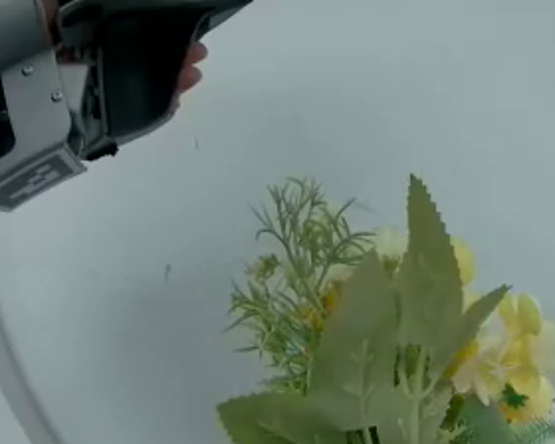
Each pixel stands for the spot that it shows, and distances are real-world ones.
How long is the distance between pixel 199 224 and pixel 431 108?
12.67 inches

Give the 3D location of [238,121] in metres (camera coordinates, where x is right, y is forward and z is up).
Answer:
(-0.048, 0.391, 0.118)

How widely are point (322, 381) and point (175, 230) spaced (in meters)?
0.335

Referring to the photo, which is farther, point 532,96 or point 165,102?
point 532,96

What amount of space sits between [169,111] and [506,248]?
43.5 cm

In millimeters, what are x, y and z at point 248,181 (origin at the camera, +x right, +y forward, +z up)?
(-34, 390, 48)

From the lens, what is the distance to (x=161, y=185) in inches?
15.69

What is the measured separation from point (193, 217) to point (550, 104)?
52.7 cm

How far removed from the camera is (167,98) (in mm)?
202

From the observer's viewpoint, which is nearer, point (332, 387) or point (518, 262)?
point (332, 387)

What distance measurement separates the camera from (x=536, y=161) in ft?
1.166

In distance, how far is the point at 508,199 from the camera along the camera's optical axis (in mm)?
360

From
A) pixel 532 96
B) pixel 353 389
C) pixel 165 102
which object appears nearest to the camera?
pixel 353 389

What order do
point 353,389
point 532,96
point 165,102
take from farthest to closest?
point 532,96, point 165,102, point 353,389

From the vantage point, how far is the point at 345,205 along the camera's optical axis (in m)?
0.372

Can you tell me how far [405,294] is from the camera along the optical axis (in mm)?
93

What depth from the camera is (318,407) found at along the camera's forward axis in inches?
3.55

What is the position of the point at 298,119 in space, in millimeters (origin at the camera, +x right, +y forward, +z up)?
(20, 384, 122)

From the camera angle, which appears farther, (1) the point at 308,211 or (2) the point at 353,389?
(1) the point at 308,211

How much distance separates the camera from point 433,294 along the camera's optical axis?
0.090 m

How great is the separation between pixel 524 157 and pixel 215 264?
45.3 cm

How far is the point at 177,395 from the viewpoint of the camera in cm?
38.9

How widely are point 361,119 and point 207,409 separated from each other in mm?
430
